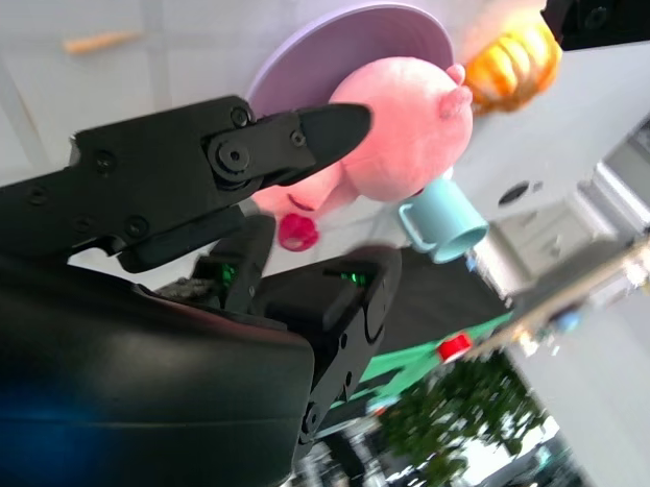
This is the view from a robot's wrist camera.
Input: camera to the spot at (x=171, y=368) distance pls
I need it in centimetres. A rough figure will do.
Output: About 6 centimetres.
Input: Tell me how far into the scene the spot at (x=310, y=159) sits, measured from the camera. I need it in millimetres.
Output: 98 millimetres.
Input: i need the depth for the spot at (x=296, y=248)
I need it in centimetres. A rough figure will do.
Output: Close to 33 centimetres.
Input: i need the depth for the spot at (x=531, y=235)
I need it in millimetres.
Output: Maybe 1649 millimetres.
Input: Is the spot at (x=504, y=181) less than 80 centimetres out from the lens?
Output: yes
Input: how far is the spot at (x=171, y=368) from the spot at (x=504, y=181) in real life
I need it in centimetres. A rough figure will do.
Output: About 65 centimetres apart.
